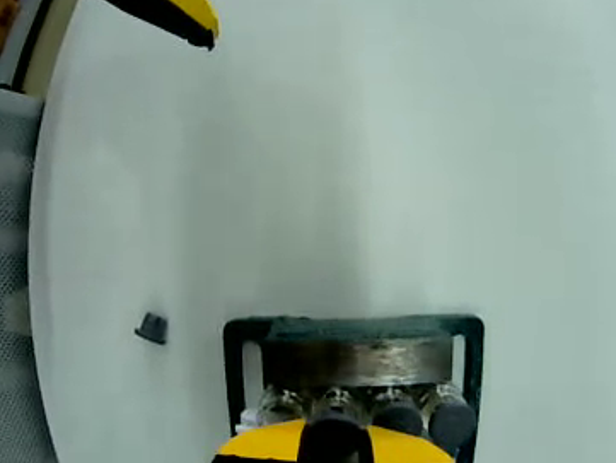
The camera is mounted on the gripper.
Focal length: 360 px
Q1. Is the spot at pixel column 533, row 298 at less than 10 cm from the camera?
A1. no

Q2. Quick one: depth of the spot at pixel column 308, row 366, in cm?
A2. 13.5

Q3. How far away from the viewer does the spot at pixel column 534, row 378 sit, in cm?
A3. 16.6

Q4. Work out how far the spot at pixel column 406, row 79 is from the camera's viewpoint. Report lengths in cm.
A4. 18.9

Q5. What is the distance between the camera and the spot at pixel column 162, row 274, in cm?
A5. 19.0

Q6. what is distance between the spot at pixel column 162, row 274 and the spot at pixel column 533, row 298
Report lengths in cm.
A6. 20.8

